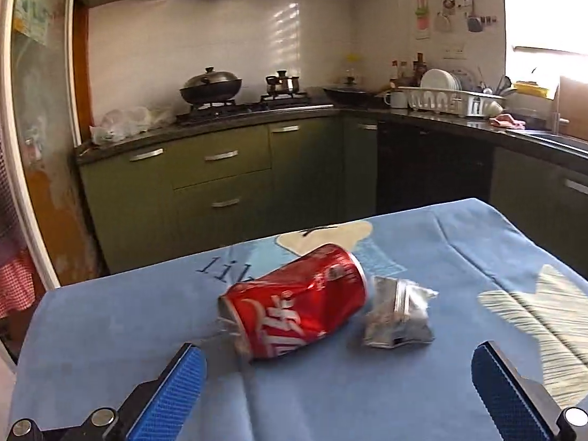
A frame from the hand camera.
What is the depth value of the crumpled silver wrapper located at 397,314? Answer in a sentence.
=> The crumpled silver wrapper located at 397,314 appears at a camera distance of 25.5 cm.
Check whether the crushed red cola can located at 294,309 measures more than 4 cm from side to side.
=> Yes.
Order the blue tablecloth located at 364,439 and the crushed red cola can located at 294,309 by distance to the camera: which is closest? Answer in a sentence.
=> Between the crushed red cola can located at 294,309 and the blue tablecloth located at 364,439, the nearer to the camera turns out to be the blue tablecloth.
